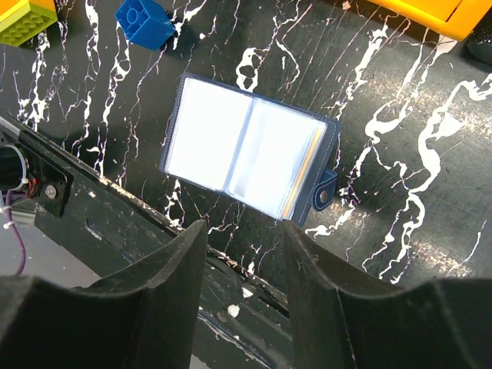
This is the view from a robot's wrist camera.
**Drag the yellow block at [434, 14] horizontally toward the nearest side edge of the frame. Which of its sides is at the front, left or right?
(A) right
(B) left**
(A) right

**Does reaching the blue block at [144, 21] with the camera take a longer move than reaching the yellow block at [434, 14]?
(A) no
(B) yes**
(B) yes

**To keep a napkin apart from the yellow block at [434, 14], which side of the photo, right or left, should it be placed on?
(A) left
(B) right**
(A) left

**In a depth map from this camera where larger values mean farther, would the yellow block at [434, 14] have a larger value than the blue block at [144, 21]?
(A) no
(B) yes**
(A) no

